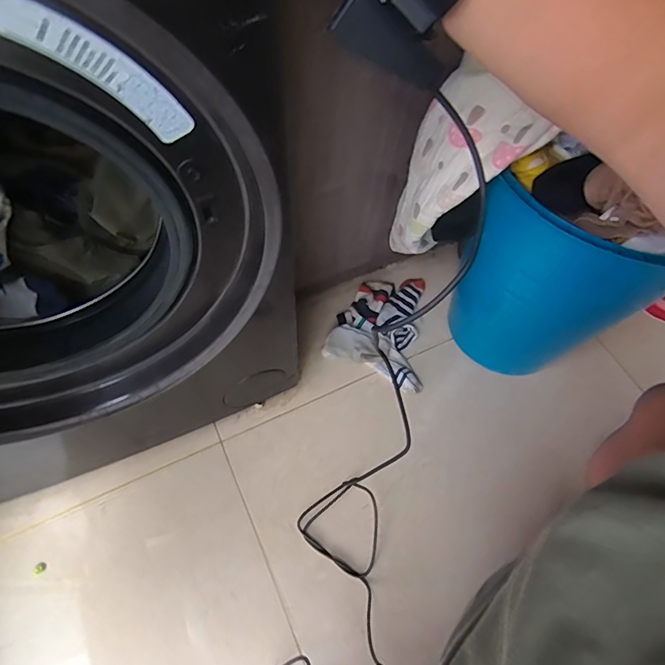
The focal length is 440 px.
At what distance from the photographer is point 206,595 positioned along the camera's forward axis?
26.45 inches

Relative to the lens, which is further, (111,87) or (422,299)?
(422,299)

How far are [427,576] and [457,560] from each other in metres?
0.056

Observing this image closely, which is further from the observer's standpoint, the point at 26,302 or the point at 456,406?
the point at 456,406

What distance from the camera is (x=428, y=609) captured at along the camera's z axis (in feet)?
2.242

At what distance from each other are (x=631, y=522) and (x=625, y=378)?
78.4cm

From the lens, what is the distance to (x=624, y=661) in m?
0.195

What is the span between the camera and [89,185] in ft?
1.811

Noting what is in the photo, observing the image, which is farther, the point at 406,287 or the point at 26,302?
the point at 406,287

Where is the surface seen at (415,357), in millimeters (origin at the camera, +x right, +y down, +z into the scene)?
(167, 51, 889)

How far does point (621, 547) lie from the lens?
22.9 centimetres

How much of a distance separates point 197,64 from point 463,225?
1.385 ft

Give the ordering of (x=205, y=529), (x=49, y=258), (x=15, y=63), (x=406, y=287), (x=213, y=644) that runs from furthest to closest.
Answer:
(x=406, y=287) → (x=205, y=529) → (x=213, y=644) → (x=49, y=258) → (x=15, y=63)

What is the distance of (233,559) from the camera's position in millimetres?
699

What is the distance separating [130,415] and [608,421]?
854mm

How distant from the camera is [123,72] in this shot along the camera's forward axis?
1.030 feet

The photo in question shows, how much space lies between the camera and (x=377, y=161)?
695 mm

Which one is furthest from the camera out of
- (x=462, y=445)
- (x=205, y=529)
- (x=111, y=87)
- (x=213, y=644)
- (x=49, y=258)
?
(x=462, y=445)

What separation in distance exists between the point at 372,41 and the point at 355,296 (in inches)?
26.99

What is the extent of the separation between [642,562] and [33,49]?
0.458 metres

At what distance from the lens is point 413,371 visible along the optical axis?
0.874 m

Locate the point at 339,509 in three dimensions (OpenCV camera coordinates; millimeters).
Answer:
(12, 301, 746)

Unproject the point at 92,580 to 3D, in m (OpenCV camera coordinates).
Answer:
(-0.367, 0.379, 0.672)
